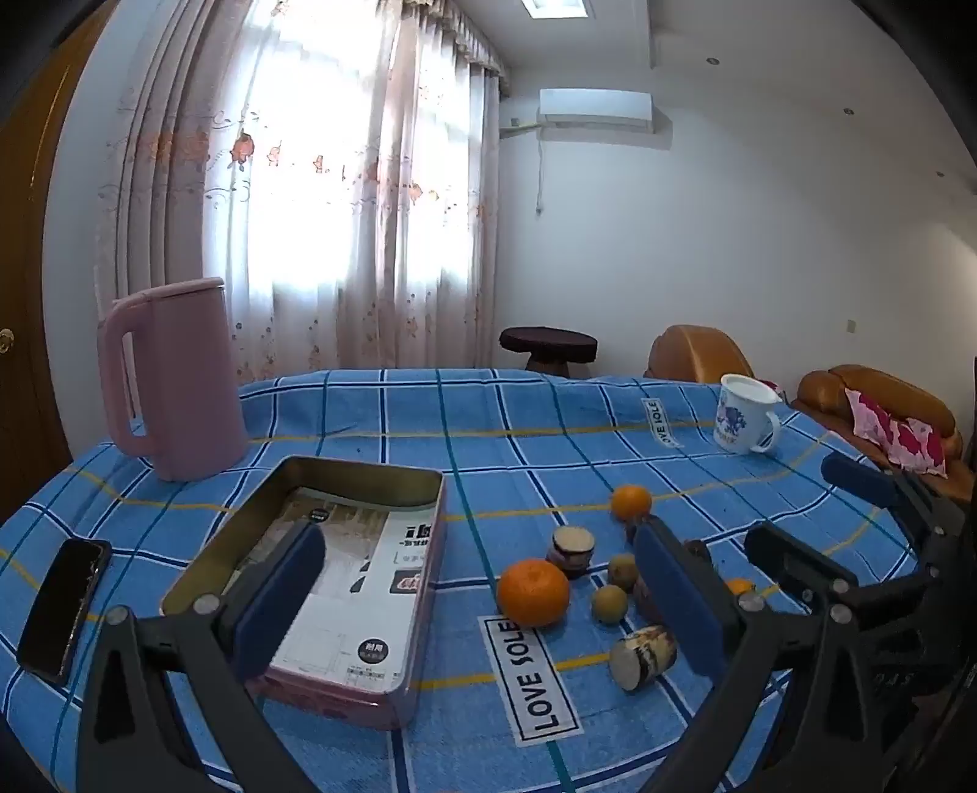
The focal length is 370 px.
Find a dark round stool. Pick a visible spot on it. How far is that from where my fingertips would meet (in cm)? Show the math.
Where the fingertips would meet: at (477, 514), depth ≈ 13.1 cm
Dark round stool: at (551, 348), depth ≈ 212.4 cm
Ahead = object depth − fingertip depth = 212.4 − 13.1 = 199.3 cm
Right of the fingertips ≈ 42.7 cm
Down from the fingertips ≈ -43.6 cm
Straight-line distance = √(ahead² + right² + down²) = √(199.3² + 42.7² + (-43.6)²) = 208.4 cm
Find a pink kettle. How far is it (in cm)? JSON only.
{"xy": [195, 436], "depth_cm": 32.0}
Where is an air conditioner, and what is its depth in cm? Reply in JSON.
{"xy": [561, 105], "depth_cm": 186.3}
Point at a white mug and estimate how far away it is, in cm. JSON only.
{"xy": [744, 414], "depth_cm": 43.3}
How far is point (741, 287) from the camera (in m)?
2.010
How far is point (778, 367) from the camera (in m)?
2.057
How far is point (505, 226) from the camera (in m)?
2.471
